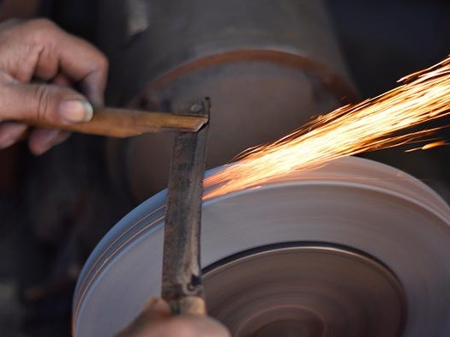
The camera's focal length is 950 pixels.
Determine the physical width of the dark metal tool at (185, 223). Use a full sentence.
For the dark metal tool at (185, 223), the width is 28 mm.
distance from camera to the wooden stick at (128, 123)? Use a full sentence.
The picture puts the wooden stick at (128, 123) at a depth of 875 mm.
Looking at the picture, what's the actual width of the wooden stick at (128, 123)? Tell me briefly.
Width-wise, the wooden stick at (128, 123) comes in at 24 mm.
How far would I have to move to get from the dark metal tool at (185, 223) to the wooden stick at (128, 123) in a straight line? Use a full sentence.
The actual distance between the dark metal tool at (185, 223) and the wooden stick at (128, 123) is close to 133 mm.
